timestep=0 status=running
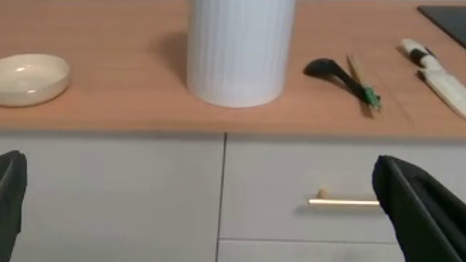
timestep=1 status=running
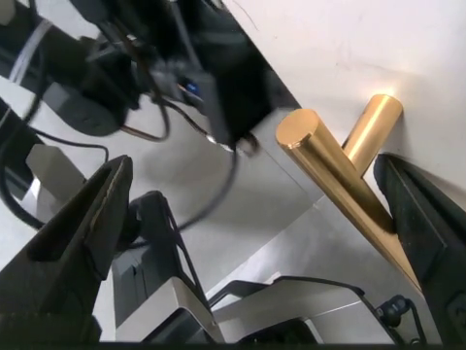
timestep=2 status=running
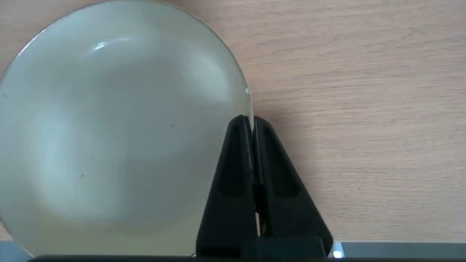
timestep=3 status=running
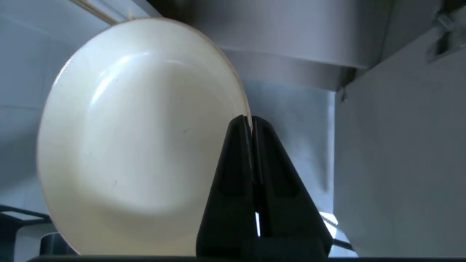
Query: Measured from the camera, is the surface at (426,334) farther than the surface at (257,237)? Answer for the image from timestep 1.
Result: no
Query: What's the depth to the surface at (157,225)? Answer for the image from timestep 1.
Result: 0.634 m
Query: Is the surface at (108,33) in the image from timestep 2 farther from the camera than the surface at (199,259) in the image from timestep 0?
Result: no
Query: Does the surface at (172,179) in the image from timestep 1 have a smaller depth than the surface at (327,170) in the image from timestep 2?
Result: no
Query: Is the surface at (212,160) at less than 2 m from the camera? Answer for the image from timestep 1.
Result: yes
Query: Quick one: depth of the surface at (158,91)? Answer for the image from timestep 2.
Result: 0.153 m
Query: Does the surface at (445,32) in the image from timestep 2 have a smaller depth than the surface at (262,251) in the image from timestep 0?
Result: yes
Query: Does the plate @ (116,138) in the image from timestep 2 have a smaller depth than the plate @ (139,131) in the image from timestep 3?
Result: yes
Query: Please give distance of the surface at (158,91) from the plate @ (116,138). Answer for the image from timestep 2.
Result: 0.042 m
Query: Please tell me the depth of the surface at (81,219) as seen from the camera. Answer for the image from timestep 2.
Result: 0.152 m
